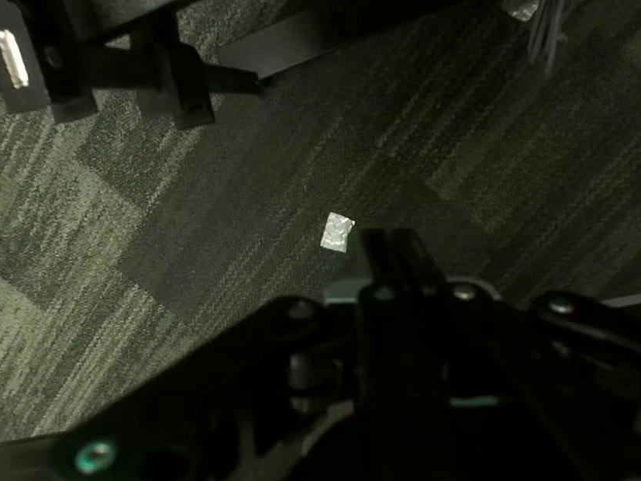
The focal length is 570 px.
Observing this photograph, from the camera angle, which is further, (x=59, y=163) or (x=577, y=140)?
(x=59, y=163)

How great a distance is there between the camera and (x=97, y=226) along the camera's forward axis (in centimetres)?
108.9

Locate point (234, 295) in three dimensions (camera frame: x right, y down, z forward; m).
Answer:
(-0.158, 0.102, 1.037)

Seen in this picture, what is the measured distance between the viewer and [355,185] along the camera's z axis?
3.106 feet

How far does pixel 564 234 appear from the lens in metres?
0.876

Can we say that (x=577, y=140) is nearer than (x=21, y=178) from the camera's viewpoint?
Yes

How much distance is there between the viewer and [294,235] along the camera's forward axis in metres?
0.988

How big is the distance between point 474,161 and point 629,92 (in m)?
0.228

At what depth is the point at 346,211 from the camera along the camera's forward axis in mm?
957

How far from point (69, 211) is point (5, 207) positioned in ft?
0.492

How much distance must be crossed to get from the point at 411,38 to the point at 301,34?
0.559 ft

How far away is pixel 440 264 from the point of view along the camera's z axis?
93.1 cm

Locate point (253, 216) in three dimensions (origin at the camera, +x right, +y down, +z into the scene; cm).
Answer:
(-11.9, -4.2, 100.4)

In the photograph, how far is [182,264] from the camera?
1054 mm

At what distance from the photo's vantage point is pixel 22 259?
1.147 metres

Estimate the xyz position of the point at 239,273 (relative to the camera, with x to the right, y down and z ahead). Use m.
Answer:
(-0.148, 0.060, 1.028)

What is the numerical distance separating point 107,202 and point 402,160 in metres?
0.562

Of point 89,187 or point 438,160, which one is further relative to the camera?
point 89,187

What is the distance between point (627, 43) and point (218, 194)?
0.670 metres

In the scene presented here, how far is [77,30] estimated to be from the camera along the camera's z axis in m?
0.292

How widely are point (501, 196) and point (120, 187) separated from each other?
0.677 metres
